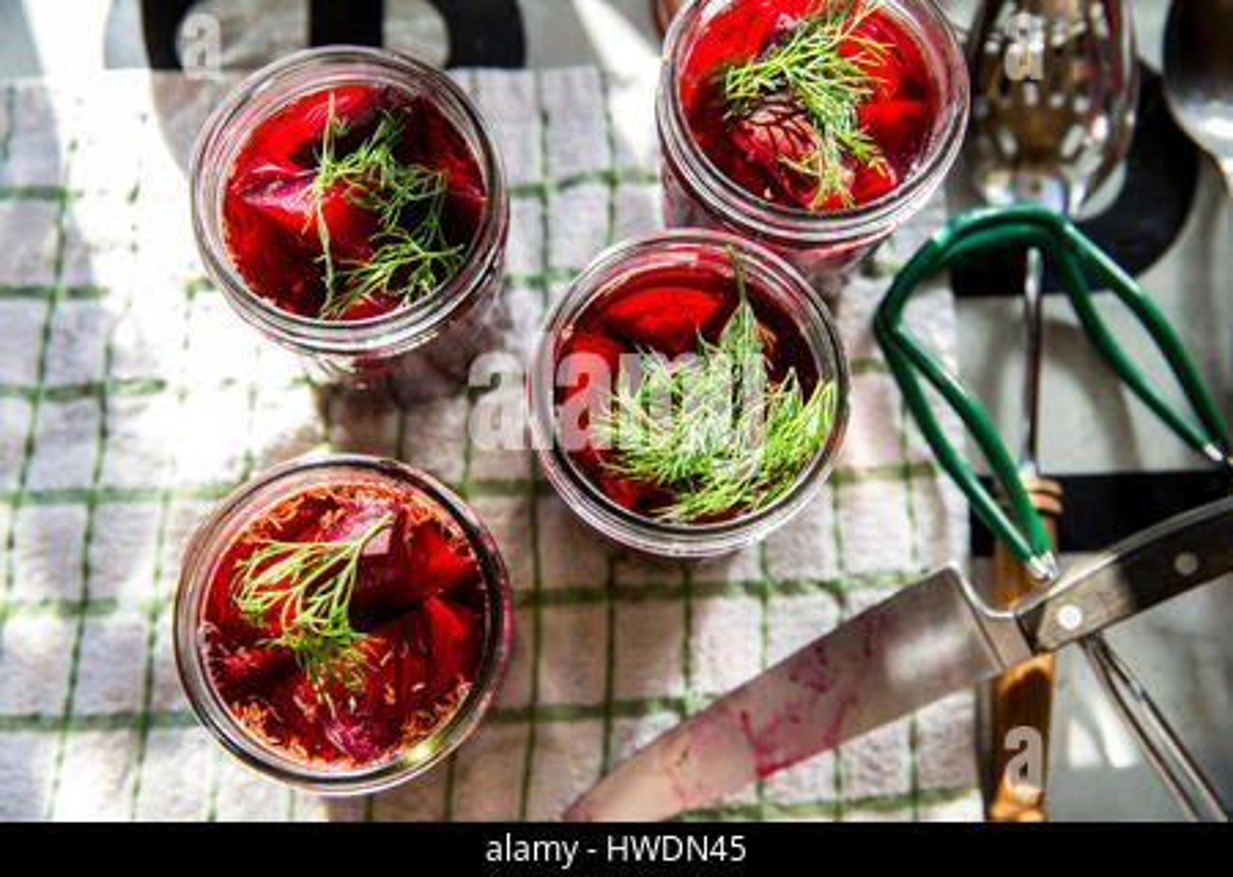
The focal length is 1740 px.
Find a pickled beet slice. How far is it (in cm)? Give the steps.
Position in the image: (371, 700)
Edge pixels: (308, 738), (426, 645)
Size in the image = sqrt((426 - 308)**2 + (738 - 645)**2) = 150 px
Actual size ~ 3.9 cm
Depth = focal length * actual size / size in the image = 1740 * 3.9 / 150 = 45.2 cm
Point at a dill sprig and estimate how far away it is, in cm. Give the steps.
Position in the image: (713, 423)
Edge pixels: (606, 456), (834, 393)
Size in the image = sqrt((834 - 606)**2 + (456 - 393)**2) = 237 px
Actual size ~ 6.0 cm
Depth = focal length * actual size / size in the image = 1740 * 6.0 / 237 = 44.1 cm
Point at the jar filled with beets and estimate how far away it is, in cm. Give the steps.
Position in the image: (354, 215)
Edge pixels: (269, 67), (450, 382)
Size in the image = sqrt((450 - 269)**2 + (382 - 67)**2) = 363 px
Actual size ~ 9.5 cm
Depth = focal length * actual size / size in the image = 1740 * 9.5 / 363 = 45.5 cm
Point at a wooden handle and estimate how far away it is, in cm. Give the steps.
Position in the image: (1020, 692)
Edge pixels: (1015, 820), (1031, 480)
Size in the image = sqrt((1031 - 1015)**2 + (820 - 480)**2) = 340 px
Actual size ~ 9.8 cm
Depth = focal length * actual size / size in the image = 1740 * 9.8 / 340 = 50.2 cm
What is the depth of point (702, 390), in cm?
44.3
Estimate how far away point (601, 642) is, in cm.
50.5
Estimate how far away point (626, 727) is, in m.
0.50
